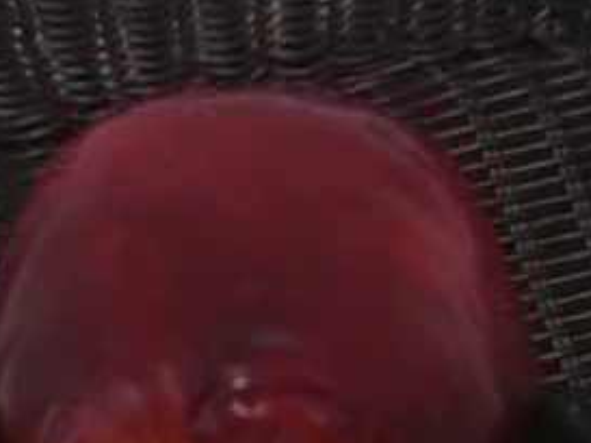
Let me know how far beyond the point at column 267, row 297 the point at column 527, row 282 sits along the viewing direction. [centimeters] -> 20.7
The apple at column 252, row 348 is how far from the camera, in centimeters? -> 10.3
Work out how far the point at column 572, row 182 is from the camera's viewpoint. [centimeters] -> 32.4
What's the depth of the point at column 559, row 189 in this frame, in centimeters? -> 32.3
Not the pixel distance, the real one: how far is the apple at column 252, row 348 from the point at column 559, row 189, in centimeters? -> 23.5
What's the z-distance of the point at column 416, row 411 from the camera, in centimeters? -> 10.7
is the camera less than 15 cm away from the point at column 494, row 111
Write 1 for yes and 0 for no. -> 0
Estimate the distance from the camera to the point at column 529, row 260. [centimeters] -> 31.6
